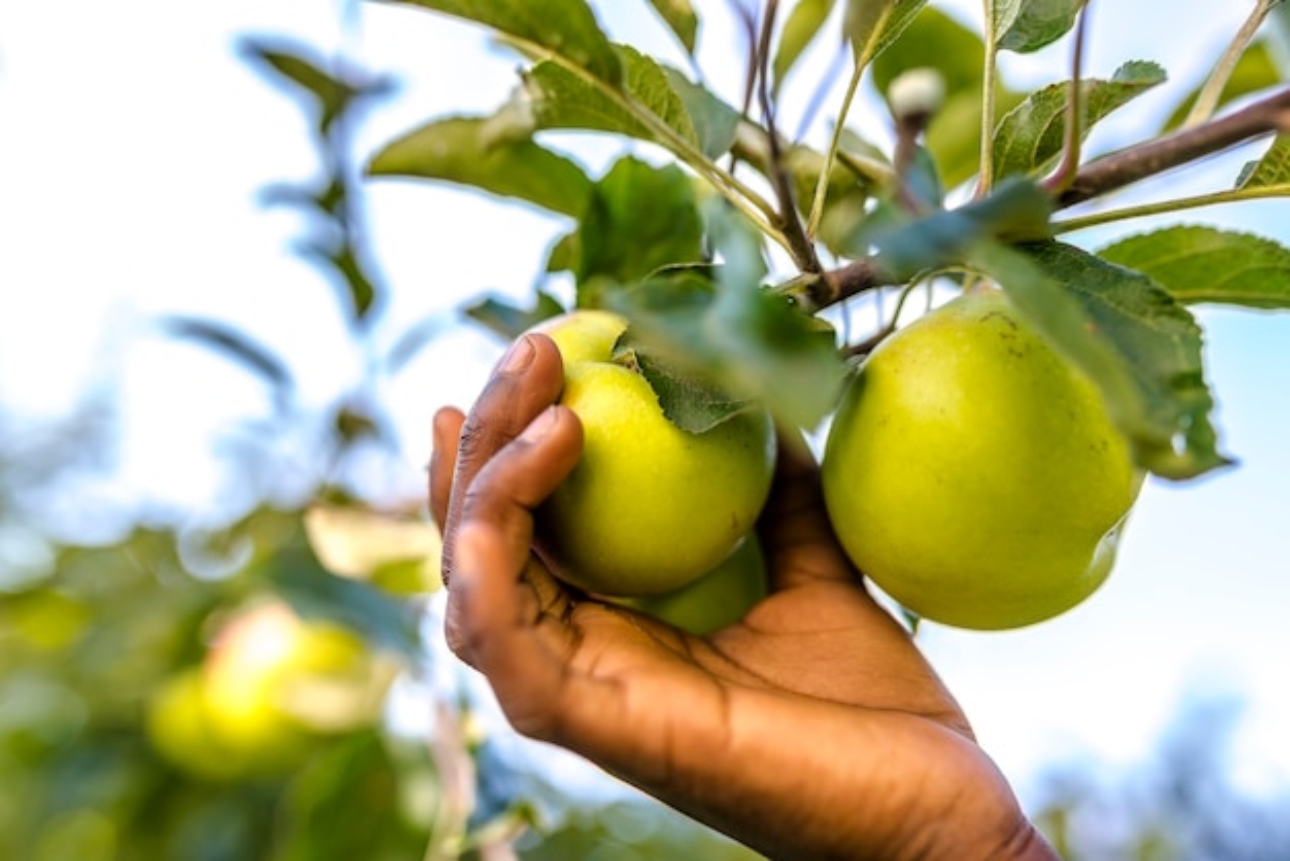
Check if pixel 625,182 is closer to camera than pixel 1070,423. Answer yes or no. No
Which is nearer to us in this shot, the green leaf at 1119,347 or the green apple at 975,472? Of the green leaf at 1119,347 and the green apple at 975,472, the shallower in depth is the green leaf.
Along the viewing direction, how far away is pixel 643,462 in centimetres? Pixel 643,462 appears at a camera distance of 45.3 cm.
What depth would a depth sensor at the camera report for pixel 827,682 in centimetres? Relative to the camera, pixel 827,682 sits at a depth of 50.4 cm.
